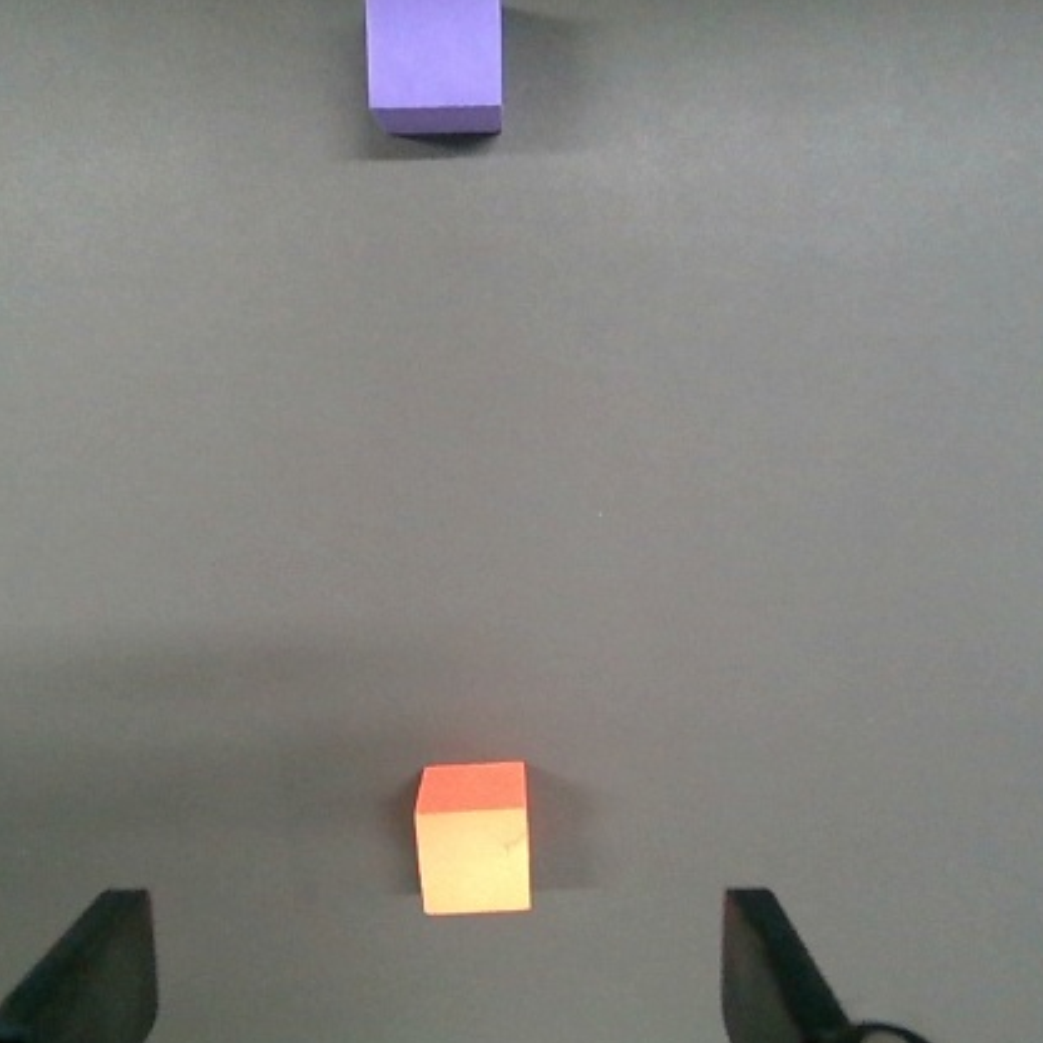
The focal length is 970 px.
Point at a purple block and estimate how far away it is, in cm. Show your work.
Location: (435, 26)
Endpoints: (369, 55), (500, 55)
Apparent size = 500 - 369 = 131 px
Real size ≈ 6.0 cm
Distance = focal length × real size / apparent size = 970 × 6.0 / 131 = 44.4 cm
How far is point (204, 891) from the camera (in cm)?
61.4
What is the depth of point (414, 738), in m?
0.58
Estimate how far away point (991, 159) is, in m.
0.50
